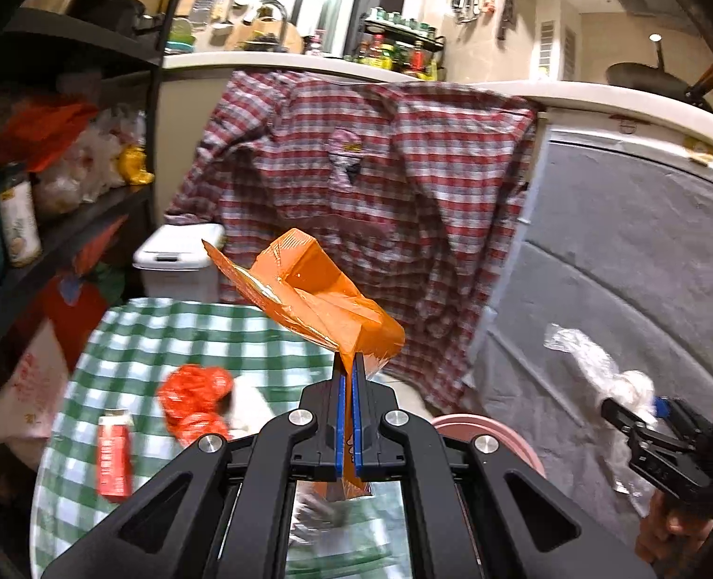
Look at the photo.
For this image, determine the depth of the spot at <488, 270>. 55.8 cm
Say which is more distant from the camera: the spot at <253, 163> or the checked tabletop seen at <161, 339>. the spot at <253, 163>
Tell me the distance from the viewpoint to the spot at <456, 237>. 52.8 cm
